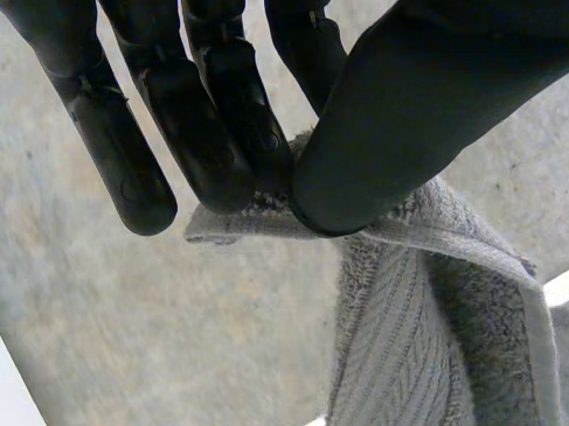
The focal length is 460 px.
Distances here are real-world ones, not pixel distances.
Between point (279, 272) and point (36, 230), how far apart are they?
310 millimetres

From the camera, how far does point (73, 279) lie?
0.57m

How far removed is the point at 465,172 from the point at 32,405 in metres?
0.63

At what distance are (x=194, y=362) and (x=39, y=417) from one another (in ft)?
0.62

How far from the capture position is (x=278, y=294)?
598 mm

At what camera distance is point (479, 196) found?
644mm

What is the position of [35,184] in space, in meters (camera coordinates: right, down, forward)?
(-0.311, -0.035, 0.567)

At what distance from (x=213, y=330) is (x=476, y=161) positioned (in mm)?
429

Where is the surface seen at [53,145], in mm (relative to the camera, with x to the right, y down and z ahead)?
(-291, -85, 572)

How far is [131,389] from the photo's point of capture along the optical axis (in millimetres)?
568

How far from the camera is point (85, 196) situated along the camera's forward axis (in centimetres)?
57.4

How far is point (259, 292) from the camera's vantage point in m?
0.59

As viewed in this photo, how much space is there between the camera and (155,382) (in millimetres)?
572

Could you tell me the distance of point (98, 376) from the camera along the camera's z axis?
1.849ft

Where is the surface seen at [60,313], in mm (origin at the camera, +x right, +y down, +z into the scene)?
(-279, 125, 562)

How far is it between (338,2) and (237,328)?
46.0cm

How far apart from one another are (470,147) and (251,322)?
0.39 metres

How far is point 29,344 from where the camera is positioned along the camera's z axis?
0.56m
